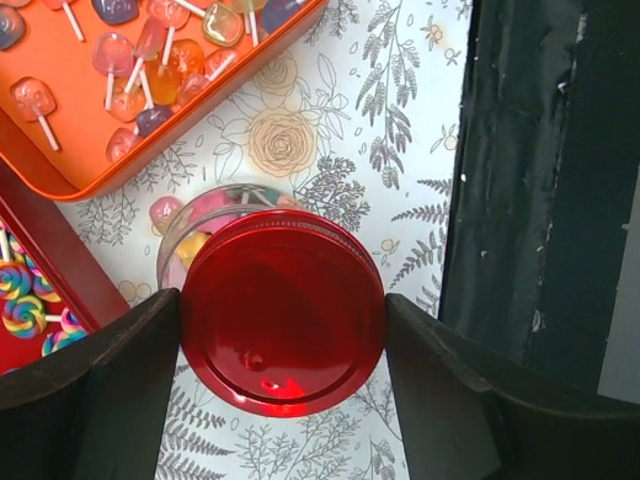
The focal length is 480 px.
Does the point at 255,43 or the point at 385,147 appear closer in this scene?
the point at 255,43

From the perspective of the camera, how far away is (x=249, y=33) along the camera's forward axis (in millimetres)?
265

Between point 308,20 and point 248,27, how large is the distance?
0.135ft

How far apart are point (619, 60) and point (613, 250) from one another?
120 millimetres

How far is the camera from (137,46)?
254 millimetres

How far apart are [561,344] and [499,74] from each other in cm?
18.4

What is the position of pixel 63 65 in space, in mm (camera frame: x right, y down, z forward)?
(-142, -96, 256)

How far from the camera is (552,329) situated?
0.334m

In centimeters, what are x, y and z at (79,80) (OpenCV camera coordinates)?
(-13.4, -8.9, 25.8)

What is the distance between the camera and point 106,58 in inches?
10.01

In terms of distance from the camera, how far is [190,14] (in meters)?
0.262

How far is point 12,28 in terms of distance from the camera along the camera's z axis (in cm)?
24.5

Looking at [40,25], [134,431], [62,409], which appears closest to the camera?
[62,409]

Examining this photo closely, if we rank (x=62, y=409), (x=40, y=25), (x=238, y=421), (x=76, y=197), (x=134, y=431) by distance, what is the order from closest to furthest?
(x=62, y=409)
(x=134, y=431)
(x=76, y=197)
(x=40, y=25)
(x=238, y=421)

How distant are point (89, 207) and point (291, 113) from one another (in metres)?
0.130

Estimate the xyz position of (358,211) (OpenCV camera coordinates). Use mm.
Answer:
(23, -18, 299)

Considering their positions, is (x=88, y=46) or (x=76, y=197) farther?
(x=88, y=46)

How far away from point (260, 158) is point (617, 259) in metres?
0.246

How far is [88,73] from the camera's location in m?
0.259

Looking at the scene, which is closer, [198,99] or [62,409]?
[62,409]

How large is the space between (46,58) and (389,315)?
238 millimetres

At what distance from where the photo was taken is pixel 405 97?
293 millimetres

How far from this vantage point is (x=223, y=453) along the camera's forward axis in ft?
1.020
